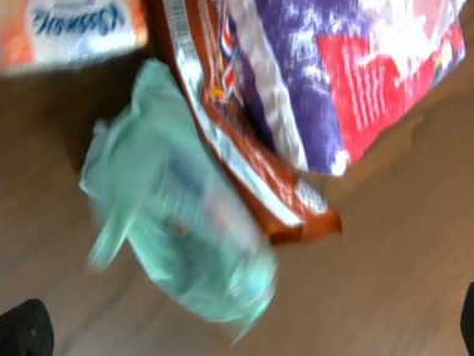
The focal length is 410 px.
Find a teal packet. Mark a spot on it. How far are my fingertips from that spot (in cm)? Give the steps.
Where the fingertips would meet: at (244, 328), depth ≈ 9.5 cm
Teal packet: at (166, 204), depth ≈ 14.8 cm
Ahead = object depth − fingertip depth = 14.8 − 9.5 = 5.3 cm
Right of the fingertips ≈ -2.8 cm
Down from the fingertips ≈ -2.5 cm
Total distance = √(ahead² + right² + down²) = √(5.3² + (-2.8)² + (-2.5)²) = 6.5 cm
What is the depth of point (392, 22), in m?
0.169
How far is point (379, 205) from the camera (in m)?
0.294
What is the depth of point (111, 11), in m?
0.139
